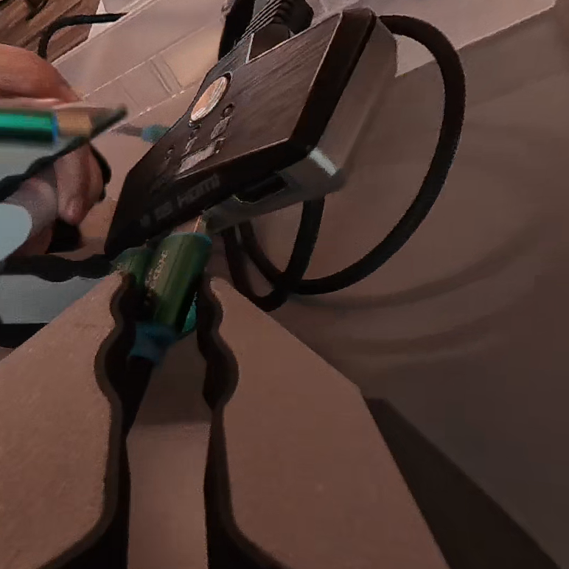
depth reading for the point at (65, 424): 82 millimeters
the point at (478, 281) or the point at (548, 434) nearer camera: the point at (548, 434)
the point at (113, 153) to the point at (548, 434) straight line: 262 millimeters
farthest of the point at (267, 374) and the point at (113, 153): the point at (113, 153)
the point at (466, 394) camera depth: 210 millimeters
